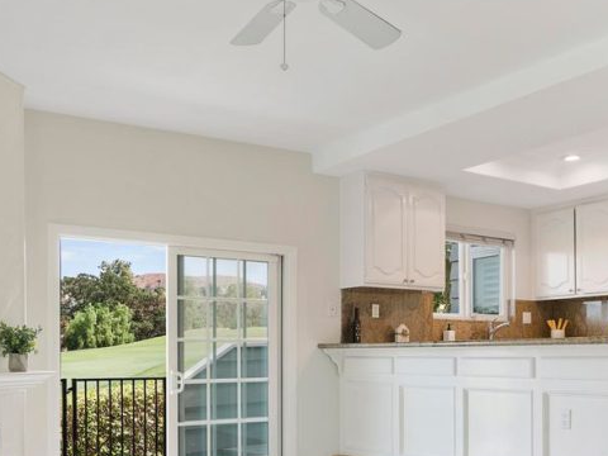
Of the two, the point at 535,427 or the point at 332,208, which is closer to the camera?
the point at 535,427

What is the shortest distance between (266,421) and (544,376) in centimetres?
218

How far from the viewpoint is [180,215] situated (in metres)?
5.24

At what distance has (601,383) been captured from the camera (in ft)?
12.7

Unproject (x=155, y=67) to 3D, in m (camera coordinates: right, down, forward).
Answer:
(-0.77, -0.82, 4.12)

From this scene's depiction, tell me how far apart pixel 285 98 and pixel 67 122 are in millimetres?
1390

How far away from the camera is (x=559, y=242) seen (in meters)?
7.04

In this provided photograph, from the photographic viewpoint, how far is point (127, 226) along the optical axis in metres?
5.00

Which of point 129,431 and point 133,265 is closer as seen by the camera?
point 129,431

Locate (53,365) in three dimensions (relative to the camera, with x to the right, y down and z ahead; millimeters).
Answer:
(-1497, 835, 4607)

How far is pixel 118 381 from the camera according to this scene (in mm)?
6419

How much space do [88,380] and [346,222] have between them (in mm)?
2394

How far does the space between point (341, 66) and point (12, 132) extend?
1.80m

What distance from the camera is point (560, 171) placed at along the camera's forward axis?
6.43 meters

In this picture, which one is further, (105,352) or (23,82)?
(105,352)

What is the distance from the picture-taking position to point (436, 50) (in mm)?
3853

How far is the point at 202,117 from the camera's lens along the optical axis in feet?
16.3

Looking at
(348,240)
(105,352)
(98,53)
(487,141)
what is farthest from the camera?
(105,352)

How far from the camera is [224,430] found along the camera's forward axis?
5339mm

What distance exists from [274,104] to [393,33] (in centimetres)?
177

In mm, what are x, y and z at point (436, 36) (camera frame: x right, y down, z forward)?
(629, -893, 3682)

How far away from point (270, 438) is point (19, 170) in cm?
259

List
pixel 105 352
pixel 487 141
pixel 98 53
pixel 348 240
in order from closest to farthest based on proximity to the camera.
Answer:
pixel 98 53 → pixel 487 141 → pixel 348 240 → pixel 105 352
